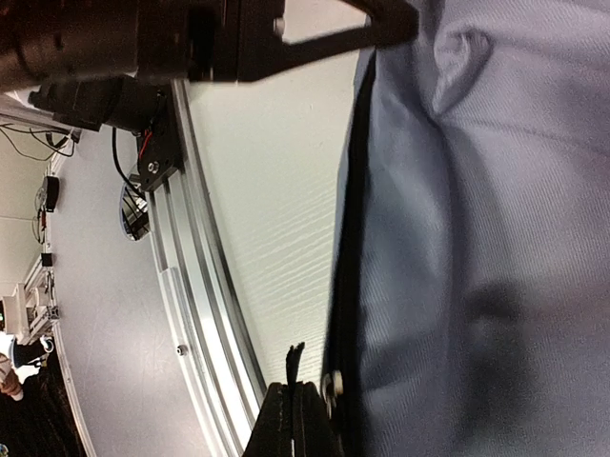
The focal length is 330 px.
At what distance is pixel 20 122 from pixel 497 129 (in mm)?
669

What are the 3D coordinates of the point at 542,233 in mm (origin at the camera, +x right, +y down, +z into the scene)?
(105, 2, 114)

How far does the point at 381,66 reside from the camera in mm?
153

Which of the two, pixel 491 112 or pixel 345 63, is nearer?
pixel 491 112

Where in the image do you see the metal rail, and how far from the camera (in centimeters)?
[205, 315], 29.4 centimeters

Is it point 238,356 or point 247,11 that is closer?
point 247,11

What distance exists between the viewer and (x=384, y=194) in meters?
0.155

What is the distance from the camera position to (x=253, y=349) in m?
0.272

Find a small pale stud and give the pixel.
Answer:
(337, 382)

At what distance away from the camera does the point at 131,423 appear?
37.4 centimetres

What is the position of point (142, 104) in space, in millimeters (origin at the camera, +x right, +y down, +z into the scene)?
(-176, -142, 326)

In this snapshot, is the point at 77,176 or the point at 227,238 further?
the point at 77,176

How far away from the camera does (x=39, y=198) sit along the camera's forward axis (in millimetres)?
600

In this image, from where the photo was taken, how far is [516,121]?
122 mm

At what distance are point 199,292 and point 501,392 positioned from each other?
261 millimetres

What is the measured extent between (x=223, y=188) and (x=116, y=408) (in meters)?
0.386

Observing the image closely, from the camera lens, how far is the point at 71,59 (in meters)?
0.086

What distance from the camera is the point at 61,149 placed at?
1.790 ft
